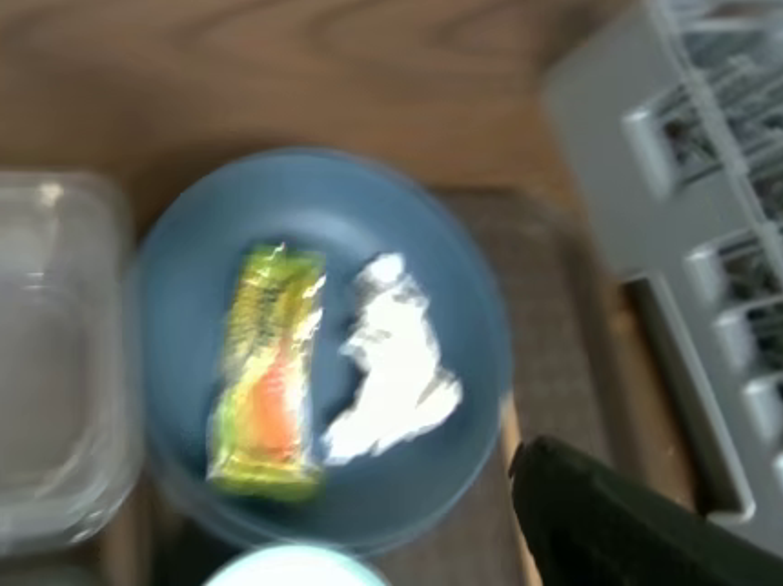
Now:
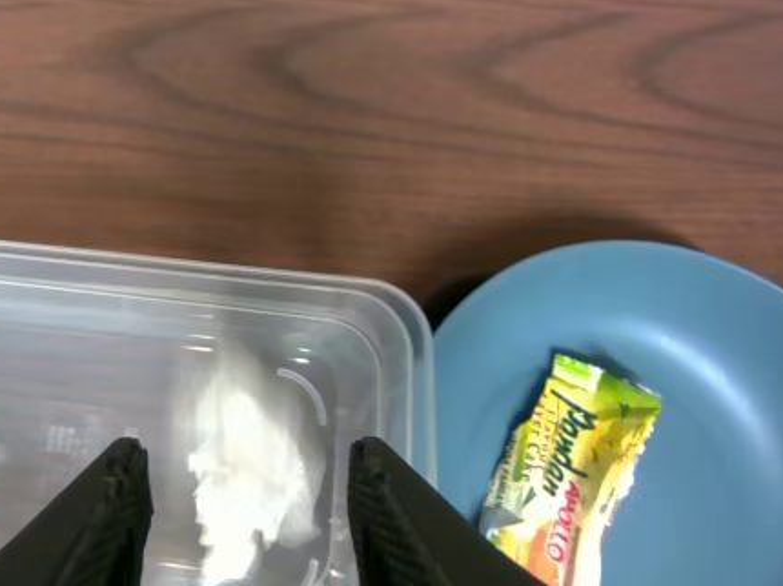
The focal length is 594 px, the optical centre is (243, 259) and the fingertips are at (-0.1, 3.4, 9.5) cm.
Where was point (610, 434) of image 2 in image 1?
[297, 291]
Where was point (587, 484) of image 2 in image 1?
[288, 332]
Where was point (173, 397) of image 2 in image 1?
out of view
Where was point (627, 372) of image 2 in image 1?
[301, 244]
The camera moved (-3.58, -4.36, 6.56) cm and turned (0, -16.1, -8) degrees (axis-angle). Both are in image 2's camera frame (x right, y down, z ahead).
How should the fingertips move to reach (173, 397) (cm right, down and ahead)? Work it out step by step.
Same point in image 1: out of view, so can't triangulate
Estimated depth ≈ 26.5 cm
Right of the camera = (x - centre x) · depth / focal length = (173 - 243) · 26.5 / 594 = -3.1 cm
Down from the camera = (y - centre y) · depth / focal length = (397 - 259) · 26.5 / 594 = 6.2 cm
From the fingertips = (right, down, depth) - fingertips = (-3.1, 6.2, 26.5) - (-0.1, 3.4, 9.5) = (-3.0, 2.8, 17.0) cm
If I closed now, would that point be between the fingertips? no
